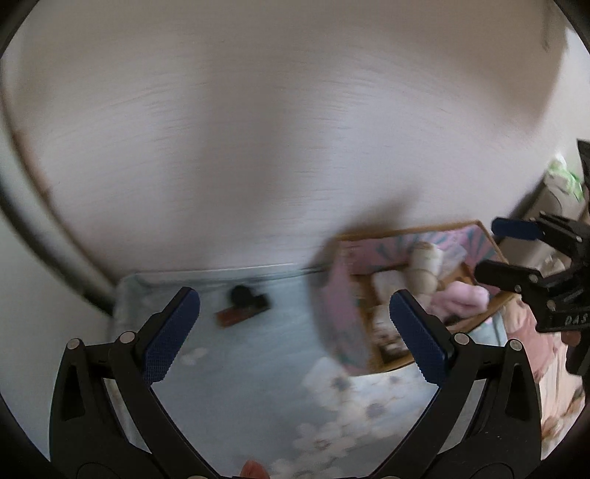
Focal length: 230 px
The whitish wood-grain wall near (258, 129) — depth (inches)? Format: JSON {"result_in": 6.4}
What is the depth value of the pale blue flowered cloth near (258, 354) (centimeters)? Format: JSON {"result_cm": 28.7}
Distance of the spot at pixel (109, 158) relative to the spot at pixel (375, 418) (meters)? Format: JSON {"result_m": 0.439}
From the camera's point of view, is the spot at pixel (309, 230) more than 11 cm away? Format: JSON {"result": true}
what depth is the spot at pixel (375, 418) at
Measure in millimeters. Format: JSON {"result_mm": 228}
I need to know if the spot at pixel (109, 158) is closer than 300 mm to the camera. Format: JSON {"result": true}
